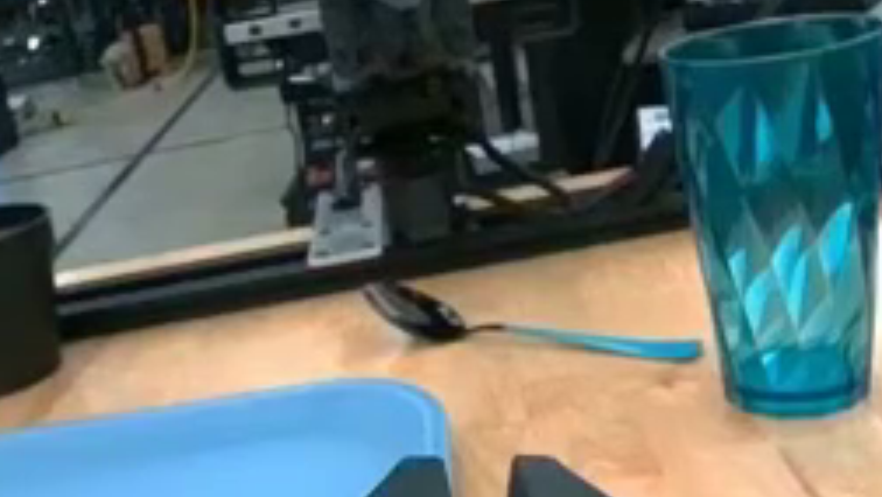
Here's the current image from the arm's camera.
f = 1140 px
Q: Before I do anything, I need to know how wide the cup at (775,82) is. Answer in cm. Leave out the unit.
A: 7.2
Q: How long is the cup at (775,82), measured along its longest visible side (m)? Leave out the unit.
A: 0.168
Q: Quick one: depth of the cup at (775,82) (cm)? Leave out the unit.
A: 42.9
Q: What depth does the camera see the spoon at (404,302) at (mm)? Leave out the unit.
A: 653
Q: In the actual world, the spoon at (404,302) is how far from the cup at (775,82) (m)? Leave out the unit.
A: 0.273
